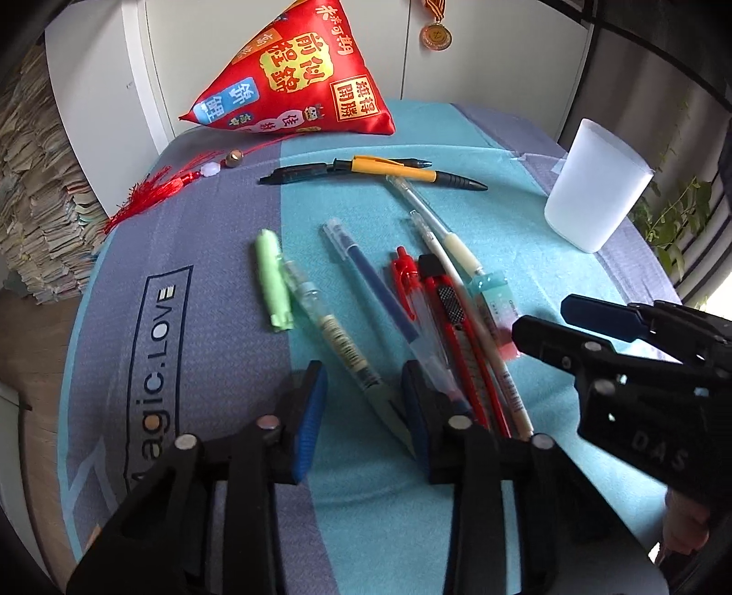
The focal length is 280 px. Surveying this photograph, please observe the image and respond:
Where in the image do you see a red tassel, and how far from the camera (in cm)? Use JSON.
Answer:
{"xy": [151, 192], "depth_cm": 19.7}

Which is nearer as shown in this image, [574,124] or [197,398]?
[197,398]

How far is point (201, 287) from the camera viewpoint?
150mm

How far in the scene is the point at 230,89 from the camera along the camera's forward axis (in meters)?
0.167

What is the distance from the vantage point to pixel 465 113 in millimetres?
336

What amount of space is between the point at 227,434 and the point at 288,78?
10.43 inches

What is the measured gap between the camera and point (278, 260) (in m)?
0.158

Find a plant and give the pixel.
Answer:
[672,215]

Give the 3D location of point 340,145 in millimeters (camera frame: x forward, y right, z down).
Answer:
(246, -26, -151)

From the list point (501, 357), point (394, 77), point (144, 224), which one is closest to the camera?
point (501, 357)

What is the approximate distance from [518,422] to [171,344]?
0.608 feet

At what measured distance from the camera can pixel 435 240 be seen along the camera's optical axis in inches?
6.67

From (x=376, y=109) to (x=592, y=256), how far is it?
0.819 feet

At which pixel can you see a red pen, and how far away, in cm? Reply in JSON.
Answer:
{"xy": [407, 283], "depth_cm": 15.3}

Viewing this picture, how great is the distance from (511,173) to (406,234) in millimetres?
160

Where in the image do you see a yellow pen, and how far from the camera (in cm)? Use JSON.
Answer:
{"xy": [398, 169], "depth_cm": 19.9}

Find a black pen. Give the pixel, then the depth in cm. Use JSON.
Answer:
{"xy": [302, 174], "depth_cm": 20.5}

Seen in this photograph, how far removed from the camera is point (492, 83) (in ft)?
1.588

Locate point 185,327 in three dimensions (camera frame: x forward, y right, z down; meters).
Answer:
(0.135, -0.103, 0.016)

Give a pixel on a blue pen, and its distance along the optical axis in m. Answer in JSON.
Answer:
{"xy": [366, 270], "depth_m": 0.153}

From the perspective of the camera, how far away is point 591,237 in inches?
6.94

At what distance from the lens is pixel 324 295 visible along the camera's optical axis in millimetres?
153

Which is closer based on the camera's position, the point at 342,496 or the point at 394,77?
the point at 342,496
